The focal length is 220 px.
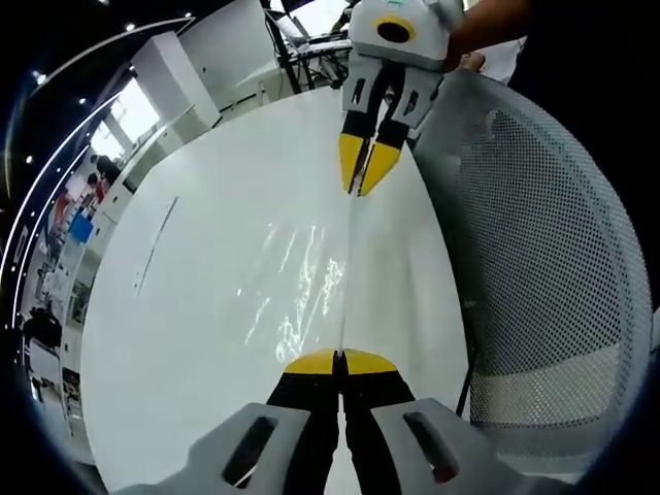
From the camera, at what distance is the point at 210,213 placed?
0.384 meters

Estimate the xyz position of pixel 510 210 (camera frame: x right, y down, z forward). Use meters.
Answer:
(0.169, -0.036, 0.158)

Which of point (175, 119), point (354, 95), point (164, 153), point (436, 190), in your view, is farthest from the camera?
point (175, 119)

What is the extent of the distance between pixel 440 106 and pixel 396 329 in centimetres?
30.0

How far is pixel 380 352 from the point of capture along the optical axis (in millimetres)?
193

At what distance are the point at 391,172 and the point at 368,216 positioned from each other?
0.091 meters

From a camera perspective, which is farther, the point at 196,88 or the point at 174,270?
the point at 196,88

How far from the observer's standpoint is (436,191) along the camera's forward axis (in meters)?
0.281

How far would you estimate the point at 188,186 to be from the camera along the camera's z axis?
0.501 metres

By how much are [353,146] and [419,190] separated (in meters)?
0.152

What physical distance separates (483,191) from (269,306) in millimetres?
282

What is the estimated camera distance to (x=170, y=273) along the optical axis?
0.332 meters

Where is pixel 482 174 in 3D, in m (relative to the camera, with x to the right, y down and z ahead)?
(0.162, -0.081, 0.192)

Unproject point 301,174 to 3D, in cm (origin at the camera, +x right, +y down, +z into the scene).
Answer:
(-6.0, -12.8, 36.5)

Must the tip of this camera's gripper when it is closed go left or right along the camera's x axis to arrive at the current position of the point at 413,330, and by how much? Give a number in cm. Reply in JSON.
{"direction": "right", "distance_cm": 7.9}

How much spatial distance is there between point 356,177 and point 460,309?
0.547ft

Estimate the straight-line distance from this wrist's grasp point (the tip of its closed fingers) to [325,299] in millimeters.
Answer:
113

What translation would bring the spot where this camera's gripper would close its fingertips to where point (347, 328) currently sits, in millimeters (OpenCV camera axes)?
(14, 32, 90)

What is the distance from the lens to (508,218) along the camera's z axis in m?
0.162

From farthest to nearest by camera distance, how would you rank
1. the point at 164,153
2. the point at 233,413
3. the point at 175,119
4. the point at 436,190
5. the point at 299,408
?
the point at 175,119, the point at 164,153, the point at 436,190, the point at 233,413, the point at 299,408

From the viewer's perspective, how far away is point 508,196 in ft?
0.523

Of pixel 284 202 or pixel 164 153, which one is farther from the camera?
pixel 164 153

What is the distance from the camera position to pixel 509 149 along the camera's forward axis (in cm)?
14.6

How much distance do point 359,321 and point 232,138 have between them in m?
0.666

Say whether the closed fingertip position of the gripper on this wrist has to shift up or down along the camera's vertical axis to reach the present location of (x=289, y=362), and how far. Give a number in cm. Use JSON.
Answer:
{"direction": "down", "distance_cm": 7.2}

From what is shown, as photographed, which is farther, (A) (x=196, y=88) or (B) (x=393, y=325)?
(A) (x=196, y=88)

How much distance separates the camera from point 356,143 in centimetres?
16.9
